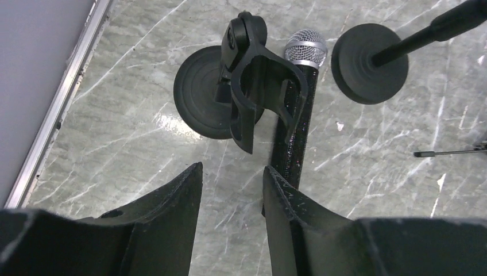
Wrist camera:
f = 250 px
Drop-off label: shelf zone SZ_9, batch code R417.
In the real world, how wide is the silver-headed microphone @ (306, 49)? (in cm) -> 4.8
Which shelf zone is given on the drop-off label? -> The label gives shelf zone SZ_9.
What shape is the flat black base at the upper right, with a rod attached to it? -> The base is round, like a disc.
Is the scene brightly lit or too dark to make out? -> Brightly lit
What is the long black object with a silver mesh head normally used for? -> Picking up voice or sound
